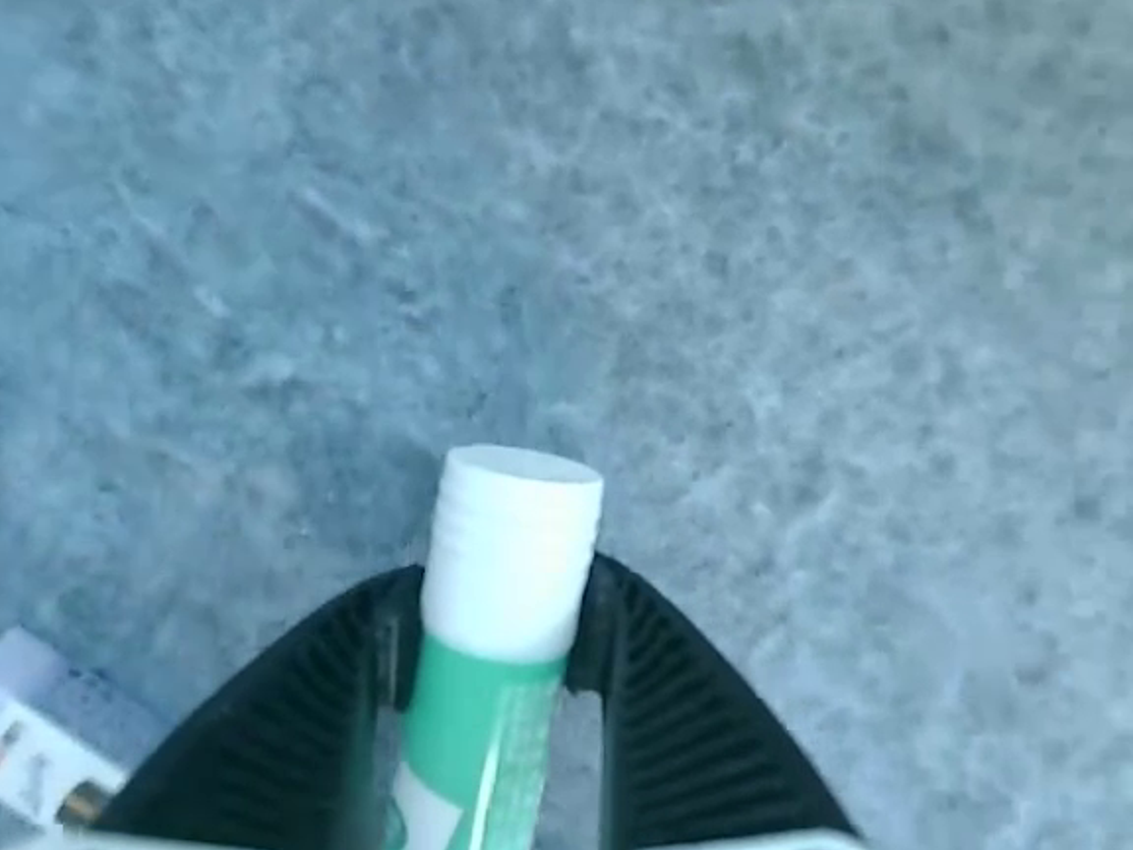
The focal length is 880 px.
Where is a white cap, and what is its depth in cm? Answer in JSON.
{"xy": [510, 514], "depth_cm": 10.9}
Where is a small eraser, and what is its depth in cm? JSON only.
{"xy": [2, 740], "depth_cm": 13.0}
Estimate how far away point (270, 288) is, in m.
0.128
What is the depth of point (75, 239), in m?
0.127
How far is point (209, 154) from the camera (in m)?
0.124
